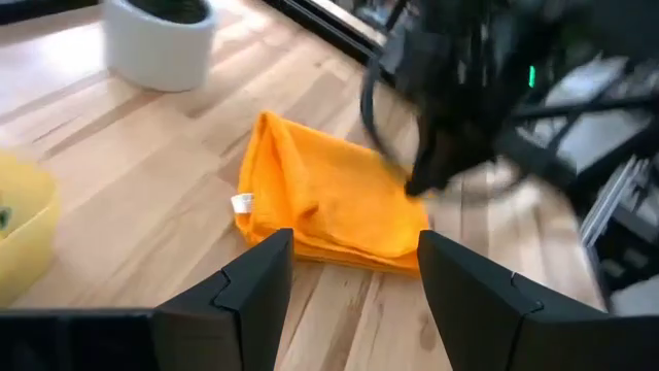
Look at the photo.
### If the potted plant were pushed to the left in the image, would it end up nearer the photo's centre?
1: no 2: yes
1

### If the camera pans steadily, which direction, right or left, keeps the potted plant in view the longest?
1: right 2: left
2

